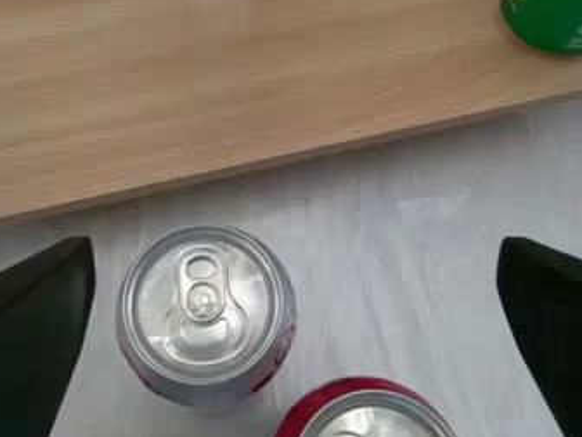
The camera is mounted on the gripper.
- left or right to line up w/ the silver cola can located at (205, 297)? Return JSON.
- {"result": "left"}
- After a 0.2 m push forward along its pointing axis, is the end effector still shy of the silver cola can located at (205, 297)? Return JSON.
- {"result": false}
